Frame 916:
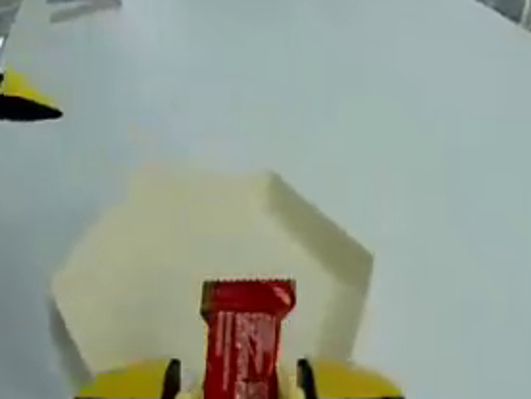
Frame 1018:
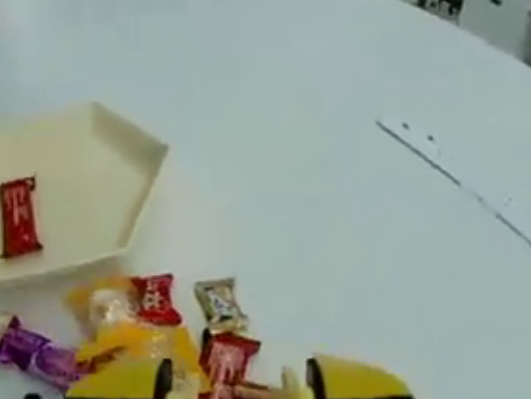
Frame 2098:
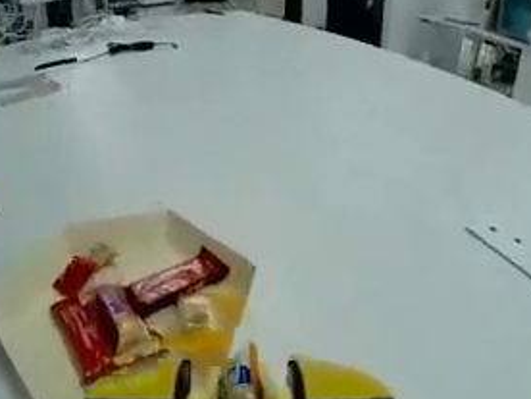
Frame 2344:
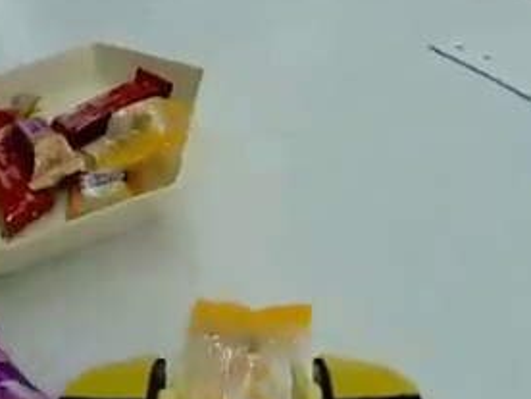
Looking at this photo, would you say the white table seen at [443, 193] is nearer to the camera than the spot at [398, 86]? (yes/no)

yes

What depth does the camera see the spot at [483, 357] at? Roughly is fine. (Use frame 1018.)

about 0.26 m

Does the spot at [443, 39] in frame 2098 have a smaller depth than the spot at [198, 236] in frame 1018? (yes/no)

no

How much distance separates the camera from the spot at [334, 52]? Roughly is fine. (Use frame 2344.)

about 0.36 m

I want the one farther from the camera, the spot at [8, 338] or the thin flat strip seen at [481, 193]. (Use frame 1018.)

the thin flat strip seen at [481, 193]

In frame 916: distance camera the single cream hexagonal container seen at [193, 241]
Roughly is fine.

about 0.31 m

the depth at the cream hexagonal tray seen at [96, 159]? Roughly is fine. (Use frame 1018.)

about 0.36 m

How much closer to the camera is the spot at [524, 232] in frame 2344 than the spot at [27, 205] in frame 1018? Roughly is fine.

0.08 m

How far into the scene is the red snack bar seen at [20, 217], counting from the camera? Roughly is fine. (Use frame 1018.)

about 0.28 m

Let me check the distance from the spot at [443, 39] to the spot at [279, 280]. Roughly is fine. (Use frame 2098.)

about 3.23 m

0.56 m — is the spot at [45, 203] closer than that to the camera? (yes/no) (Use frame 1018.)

yes

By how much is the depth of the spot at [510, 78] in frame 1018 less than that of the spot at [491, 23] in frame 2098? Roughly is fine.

1.41 m

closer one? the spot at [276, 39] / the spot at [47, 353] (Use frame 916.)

the spot at [47, 353]

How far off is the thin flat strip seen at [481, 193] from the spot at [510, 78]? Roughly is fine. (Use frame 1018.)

about 0.45 m

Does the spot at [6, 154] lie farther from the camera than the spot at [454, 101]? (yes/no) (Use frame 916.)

no

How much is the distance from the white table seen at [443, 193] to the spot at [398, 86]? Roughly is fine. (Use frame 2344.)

about 0.13 m

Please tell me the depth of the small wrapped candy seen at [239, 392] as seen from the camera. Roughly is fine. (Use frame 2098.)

about 0.12 m

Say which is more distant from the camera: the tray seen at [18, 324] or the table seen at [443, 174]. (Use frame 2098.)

the table

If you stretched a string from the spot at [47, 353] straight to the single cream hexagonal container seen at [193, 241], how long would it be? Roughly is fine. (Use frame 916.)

about 0.14 m

